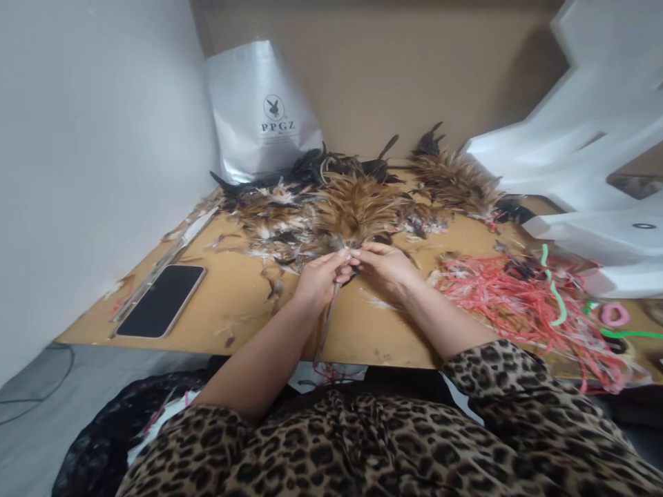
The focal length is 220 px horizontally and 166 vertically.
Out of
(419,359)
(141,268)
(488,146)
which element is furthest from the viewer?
(488,146)

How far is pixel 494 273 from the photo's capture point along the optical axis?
1.364 ft

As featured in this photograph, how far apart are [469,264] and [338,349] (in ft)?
1.062

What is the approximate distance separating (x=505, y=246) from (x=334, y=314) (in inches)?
16.66

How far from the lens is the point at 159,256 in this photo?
44.4 centimetres

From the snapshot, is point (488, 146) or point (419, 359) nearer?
point (419, 359)

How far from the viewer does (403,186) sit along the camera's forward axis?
2.177ft

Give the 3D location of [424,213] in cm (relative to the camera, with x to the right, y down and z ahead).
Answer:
(22.1, -11.2, 52.1)

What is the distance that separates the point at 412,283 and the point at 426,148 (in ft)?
2.145

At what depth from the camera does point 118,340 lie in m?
0.324

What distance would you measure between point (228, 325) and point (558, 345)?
509 millimetres

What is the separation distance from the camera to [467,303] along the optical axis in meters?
0.380

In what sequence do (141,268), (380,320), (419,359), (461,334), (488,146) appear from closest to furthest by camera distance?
(461,334) < (419,359) < (380,320) < (141,268) < (488,146)

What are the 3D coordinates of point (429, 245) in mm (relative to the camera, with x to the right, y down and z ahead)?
(215, -10, 483)

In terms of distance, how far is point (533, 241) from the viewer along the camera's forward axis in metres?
0.505

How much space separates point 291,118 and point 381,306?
567 millimetres

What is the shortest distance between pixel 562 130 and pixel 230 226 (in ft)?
3.031

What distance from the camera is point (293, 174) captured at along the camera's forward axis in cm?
57.5

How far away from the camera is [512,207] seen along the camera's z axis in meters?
0.567

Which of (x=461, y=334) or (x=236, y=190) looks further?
(x=236, y=190)

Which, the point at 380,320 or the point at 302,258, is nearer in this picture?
the point at 380,320

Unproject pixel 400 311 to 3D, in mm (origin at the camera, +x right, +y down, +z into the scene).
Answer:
(117, 142, 375)

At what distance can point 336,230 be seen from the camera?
1.102 feet
